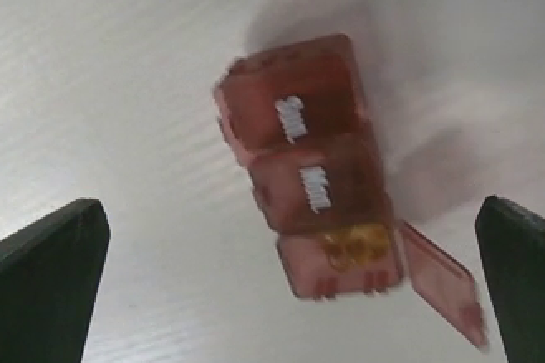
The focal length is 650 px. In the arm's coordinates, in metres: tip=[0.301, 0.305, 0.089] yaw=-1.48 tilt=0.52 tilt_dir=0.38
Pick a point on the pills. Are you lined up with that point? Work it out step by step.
Pills: at (352, 242)
Spot straight below the gripper: (315, 138)
Offset right in the image ≈ 0.011 m
Offset up in the image ≈ -0.038 m
Image right, in the arm's axes = (cos(yaw), sin(yaw)) = (cos(-1.48), sin(-1.48)) = (0.091, -0.996)
Image up, in the arm's axes = (-sin(yaw), cos(yaw)) = (0.996, 0.091)
Move = offset right × image right + offset up × image up = 0.011 × (0.091, -0.996) + (-0.038) × (0.996, 0.091) = (-0.037, -0.014) m
New position = tip + move = (0.301, 0.305) + (-0.037, -0.014) = (0.264, 0.291) m
Length of the move = √((-0.037)² + (-0.014)²) = 0.040 m
Lined up (within 0.02 m)? 0.040 ≥ 0.02, so no
